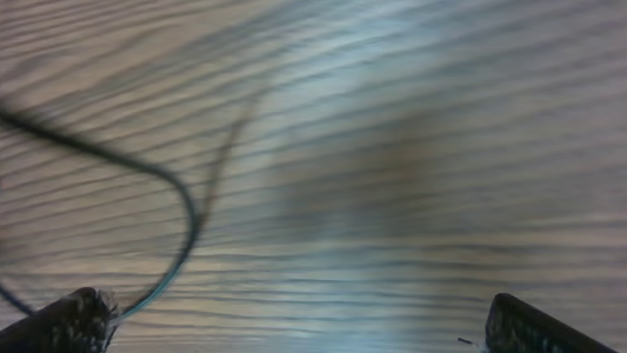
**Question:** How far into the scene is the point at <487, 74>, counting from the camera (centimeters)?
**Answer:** 17.0

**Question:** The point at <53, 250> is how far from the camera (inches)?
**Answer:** 9.0

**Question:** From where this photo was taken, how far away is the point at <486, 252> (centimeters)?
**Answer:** 18.5

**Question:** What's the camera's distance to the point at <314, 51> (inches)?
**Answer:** 7.1

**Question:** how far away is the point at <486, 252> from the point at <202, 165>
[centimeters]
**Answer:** 14.8

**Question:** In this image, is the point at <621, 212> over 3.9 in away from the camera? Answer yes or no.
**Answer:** Yes.

